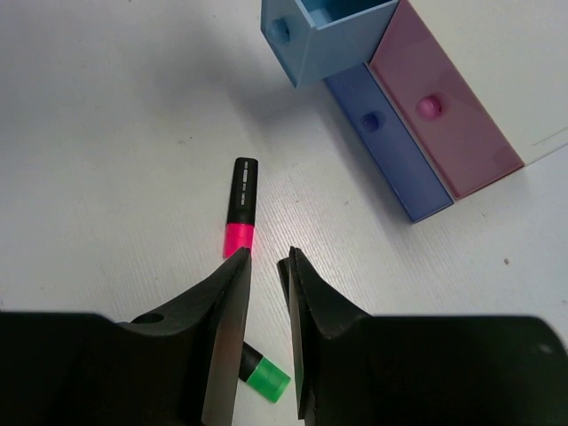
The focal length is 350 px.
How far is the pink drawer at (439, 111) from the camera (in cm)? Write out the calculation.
True size ≈ 14.6 cm
Endpoints: (385, 35), (490, 182)
Size in pixels = √((490 − 385)² + (182 − 35)²) = 181 px
Depth = focal length × true size ÷ size in pixels = 350 × 14.6 ÷ 181 = 28.2 cm
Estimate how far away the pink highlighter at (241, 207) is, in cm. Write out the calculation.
True size ≈ 2.5 cm
Endpoints: (229, 207), (255, 209)
Size in pixels = √((255 − 229)² + (209 − 207)²) = 26 px
Depth = focal length × true size ÷ size in pixels = 350 × 2.5 ÷ 26 = 33.7 cm
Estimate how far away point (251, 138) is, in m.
0.38
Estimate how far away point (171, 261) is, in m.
0.34
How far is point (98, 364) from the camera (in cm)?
3.8
